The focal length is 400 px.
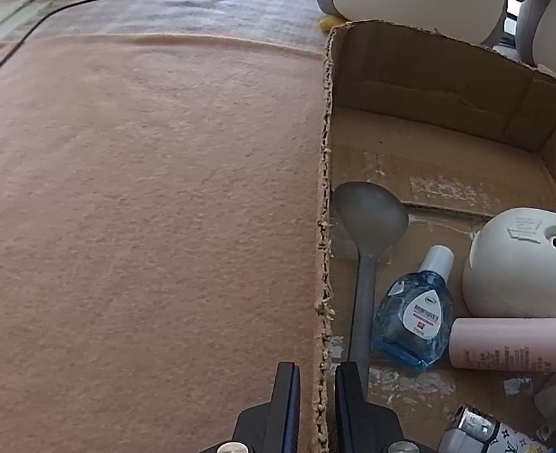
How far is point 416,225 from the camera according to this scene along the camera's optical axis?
0.186 m

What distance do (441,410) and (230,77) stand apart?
0.236 metres

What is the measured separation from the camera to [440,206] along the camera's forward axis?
0.639ft

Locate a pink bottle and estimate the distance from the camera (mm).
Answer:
(520,346), 119 mm

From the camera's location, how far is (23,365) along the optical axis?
0.444 ft

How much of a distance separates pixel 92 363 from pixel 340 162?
150mm

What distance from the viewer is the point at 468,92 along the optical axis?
0.727ft

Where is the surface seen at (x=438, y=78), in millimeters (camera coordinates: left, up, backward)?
(-94, 92, -219)

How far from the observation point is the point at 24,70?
0.896 ft

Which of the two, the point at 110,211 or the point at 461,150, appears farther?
the point at 461,150

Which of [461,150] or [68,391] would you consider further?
[461,150]

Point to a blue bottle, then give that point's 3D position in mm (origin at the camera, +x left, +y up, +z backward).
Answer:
(416, 316), at (-50, -33, -138)

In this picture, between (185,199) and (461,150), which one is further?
(461,150)

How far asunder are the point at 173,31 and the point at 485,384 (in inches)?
13.46

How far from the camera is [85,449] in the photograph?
0.389 feet

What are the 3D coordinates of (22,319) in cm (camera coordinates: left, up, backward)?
(11.3, -3.7, -14.7)

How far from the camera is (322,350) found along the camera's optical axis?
0.087m

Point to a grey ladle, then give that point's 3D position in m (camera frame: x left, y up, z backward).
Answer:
[367, 228], at (-0.039, -0.001, -0.176)

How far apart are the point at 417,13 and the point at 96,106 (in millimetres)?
261

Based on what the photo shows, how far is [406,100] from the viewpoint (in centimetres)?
23.2

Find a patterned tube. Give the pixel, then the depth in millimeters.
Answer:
(494, 444), 111 millimeters
